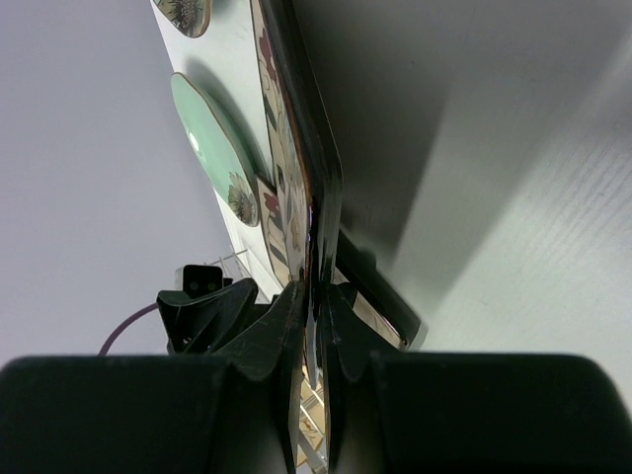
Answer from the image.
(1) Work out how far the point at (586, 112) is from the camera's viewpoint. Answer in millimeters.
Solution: 116 millimeters
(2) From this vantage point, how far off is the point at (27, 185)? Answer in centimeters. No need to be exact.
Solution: 52 centimeters
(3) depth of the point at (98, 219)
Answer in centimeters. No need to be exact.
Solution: 63 centimeters
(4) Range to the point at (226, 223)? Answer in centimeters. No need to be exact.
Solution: 78 centimeters
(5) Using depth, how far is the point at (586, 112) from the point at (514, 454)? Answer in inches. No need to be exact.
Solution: 5 inches
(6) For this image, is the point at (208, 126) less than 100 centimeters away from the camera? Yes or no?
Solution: Yes
